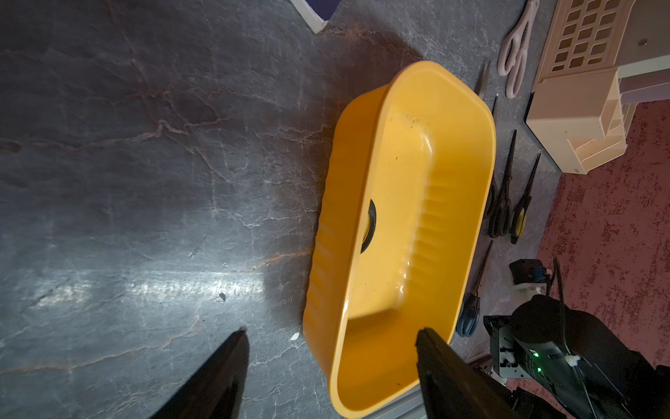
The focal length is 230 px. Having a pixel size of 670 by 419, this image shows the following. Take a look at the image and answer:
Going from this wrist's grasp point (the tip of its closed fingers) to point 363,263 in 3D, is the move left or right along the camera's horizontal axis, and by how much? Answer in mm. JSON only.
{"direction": "right", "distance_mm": 32}

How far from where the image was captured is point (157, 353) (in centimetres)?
14.9

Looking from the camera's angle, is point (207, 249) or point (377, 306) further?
point (377, 306)

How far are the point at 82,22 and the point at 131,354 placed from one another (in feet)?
0.543

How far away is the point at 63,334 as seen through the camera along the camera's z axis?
4.80 inches

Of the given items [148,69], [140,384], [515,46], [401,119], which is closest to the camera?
[148,69]

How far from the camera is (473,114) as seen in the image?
20.1 centimetres

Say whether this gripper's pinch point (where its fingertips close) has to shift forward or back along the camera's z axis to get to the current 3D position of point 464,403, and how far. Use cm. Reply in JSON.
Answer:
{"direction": "back", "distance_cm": 3.2}

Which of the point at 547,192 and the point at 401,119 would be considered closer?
the point at 401,119

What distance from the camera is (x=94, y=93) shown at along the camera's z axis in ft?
0.370

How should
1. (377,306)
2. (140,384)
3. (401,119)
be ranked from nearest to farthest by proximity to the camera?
(140,384) < (401,119) < (377,306)

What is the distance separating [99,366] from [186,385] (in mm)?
120

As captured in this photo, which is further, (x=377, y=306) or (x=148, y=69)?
(x=377, y=306)

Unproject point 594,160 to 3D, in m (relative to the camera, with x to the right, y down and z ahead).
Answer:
(0.602, -0.101, 0.537)

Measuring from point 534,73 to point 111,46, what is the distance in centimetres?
55.4

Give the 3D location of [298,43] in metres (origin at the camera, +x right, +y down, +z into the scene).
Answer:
(-0.023, -0.107, 0.164)

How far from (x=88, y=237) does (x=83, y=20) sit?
96 mm

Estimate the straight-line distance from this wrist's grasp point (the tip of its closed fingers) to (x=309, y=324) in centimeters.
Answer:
10.2

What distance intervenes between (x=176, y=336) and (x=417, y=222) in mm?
245

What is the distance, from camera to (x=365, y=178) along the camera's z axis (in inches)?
5.43

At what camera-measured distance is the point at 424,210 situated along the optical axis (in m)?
0.274

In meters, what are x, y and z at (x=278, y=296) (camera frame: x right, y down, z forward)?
(-0.044, 0.068, 0.193)

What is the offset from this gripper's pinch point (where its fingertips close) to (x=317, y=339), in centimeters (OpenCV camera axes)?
(-1.1, 4.2, 8.0)

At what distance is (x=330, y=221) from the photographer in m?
0.177

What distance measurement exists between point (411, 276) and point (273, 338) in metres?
0.170

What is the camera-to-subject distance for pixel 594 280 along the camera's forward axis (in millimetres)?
576

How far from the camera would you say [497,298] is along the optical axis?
1.668 feet
